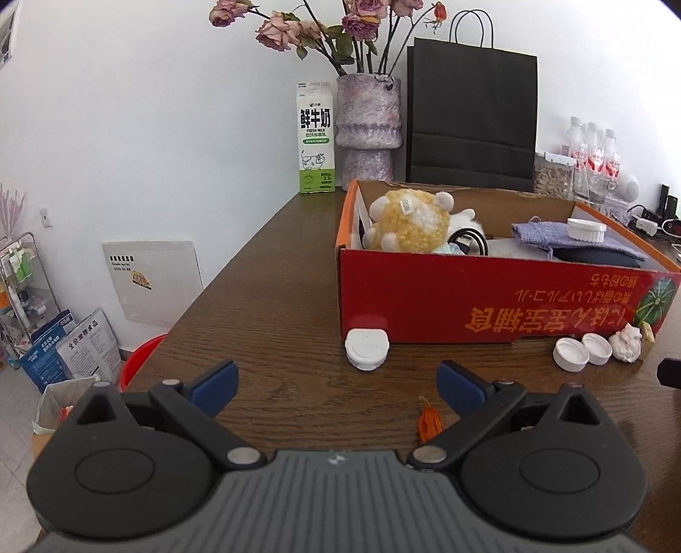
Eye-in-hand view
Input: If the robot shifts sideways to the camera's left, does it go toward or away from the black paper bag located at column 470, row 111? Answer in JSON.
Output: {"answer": "away from"}
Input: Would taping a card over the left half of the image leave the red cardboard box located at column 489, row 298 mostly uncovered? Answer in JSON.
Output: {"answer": "yes"}
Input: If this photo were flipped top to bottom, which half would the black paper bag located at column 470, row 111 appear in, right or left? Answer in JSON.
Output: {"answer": "right"}
